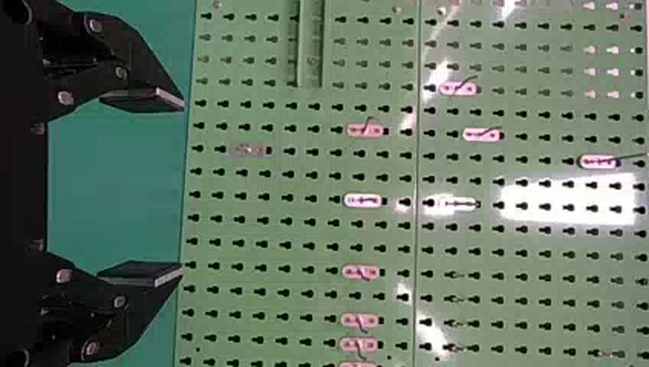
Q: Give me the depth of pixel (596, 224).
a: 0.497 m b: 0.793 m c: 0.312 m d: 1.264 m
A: b
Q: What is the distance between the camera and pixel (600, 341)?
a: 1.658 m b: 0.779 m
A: b
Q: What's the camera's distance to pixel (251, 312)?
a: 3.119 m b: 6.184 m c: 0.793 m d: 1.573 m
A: c
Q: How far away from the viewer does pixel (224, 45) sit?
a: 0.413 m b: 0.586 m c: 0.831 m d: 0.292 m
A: c
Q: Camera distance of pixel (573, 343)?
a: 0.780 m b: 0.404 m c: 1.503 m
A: a
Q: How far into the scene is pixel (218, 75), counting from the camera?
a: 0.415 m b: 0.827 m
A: b
